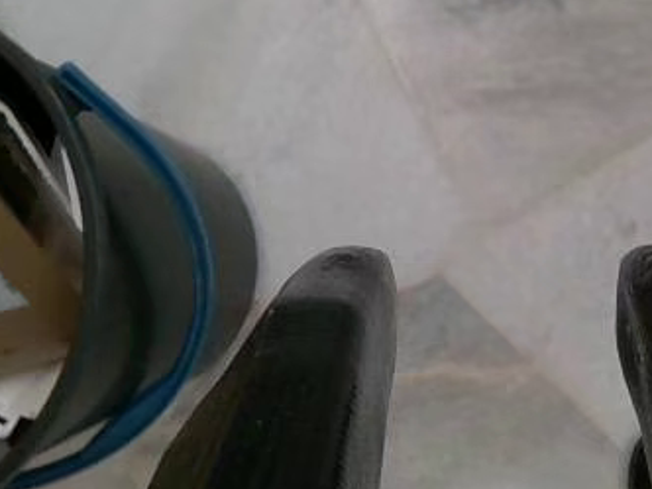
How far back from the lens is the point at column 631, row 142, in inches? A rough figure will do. It's roughly 23 inches from the lens.
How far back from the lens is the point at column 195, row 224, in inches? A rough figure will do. It's roughly 21 inches from the lens.
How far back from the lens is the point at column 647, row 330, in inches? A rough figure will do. It's roughly 3 inches from the lens.
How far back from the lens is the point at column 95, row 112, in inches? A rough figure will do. It's roughly 18 inches from the lens.
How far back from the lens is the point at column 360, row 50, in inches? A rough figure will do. It's roughly 26 inches from the lens.
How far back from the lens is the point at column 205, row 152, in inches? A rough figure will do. It's roughly 28 inches from the lens.
